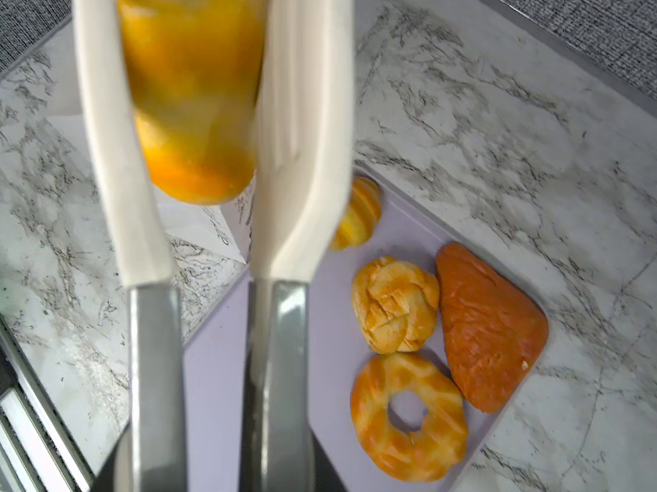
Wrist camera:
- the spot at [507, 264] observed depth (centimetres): 49.5
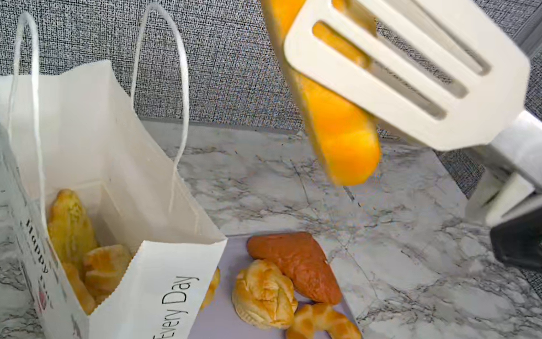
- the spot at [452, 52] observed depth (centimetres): 15.6
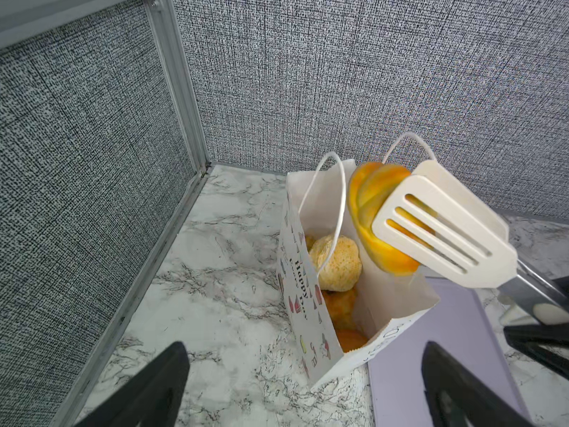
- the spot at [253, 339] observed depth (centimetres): 44.4
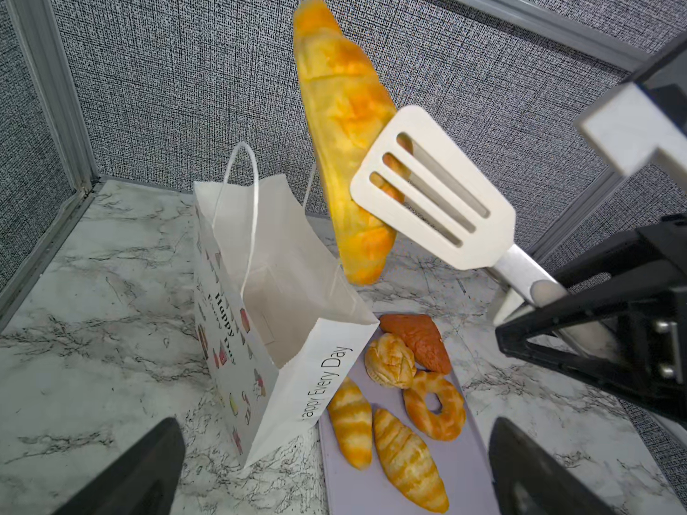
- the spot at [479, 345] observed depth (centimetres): 66.1
